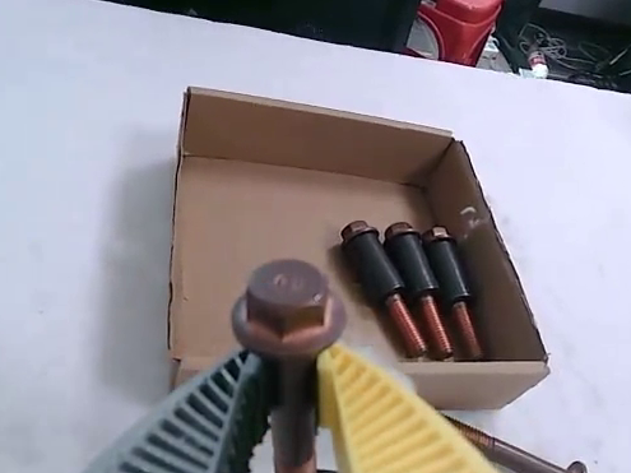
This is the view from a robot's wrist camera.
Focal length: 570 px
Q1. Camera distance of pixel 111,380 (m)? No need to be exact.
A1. approximately 0.23 meters

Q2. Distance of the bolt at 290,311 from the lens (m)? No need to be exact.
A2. approximately 0.11 meters

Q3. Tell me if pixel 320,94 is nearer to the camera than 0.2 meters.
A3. no

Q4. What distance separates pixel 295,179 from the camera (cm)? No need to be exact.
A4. approximately 33 centimeters

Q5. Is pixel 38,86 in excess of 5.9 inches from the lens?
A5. yes

